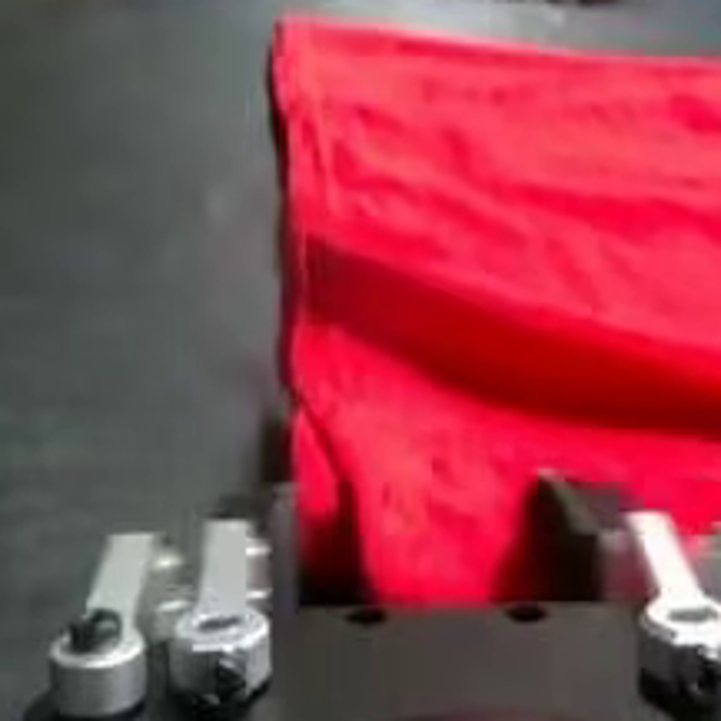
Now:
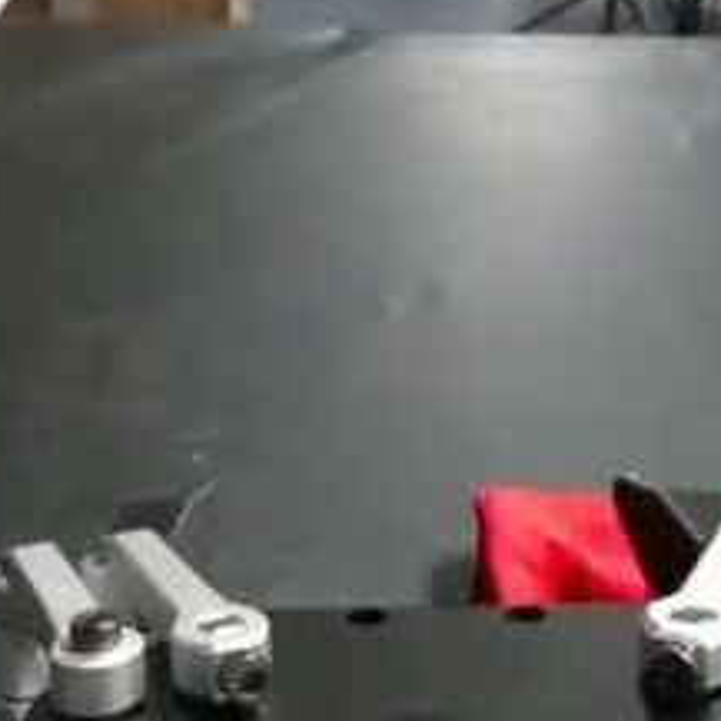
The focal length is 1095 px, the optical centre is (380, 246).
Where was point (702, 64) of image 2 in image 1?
[559, 24]
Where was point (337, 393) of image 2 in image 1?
[153, 285]
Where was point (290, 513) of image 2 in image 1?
[88, 387]
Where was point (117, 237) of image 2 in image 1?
out of view
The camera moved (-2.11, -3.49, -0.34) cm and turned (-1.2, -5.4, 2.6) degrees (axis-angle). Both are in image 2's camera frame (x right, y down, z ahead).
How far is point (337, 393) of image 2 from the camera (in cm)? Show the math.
In image 1: (153, 285)
Lens distortion: small
Without the rotation = (153, 285) rotated by (1.2, 5.4, -2.6) degrees = (260, 269)
Shift in y = 269 − 393 = -124 px
Pixels from centre = 269 − 246 = 23 px
Depth = (focal length × move down − pixels from centre × move ahead) ÷ shift = (1095 × (-3.49) − 23 × (-0.34)) ÷ (-124) = (-3821.55 − (-7.82)) ÷ (-124) = -3813.73 ÷ (-124) = 30.8 cm
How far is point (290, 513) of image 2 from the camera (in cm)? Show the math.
In image 1: (88, 387)
Lens distortion: small
Without the rotation = (88, 387) rotated by (1.2, 5.4, -2.6) degrees = (203, 372)
Shift in y = 372 − 513 = -141 px
Pixels from centre = 372 − 246 = 126 px
Depth = (focal length × move down − pixels from centre × move ahead) ÷ shift = (1095 × (-3.49) − 126 × (-0.34)) ÷ (-141) = (-3821.55 − (-42.84)) ÷ (-141) = -3778.71 ÷ (-141) = 26.8 cm
